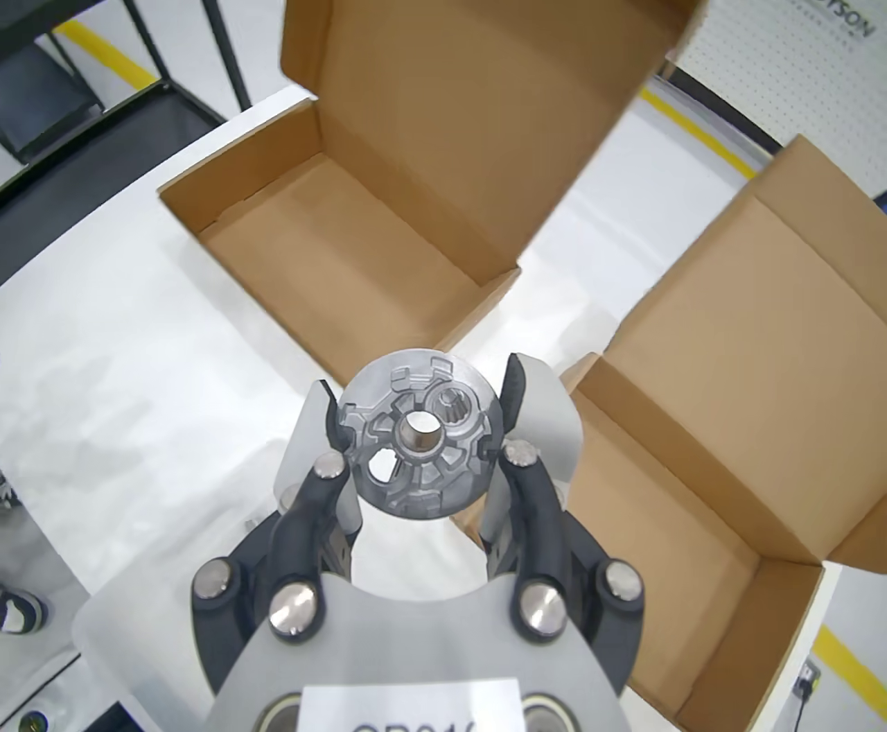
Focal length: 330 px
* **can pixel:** can not visible
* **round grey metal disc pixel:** 420,434
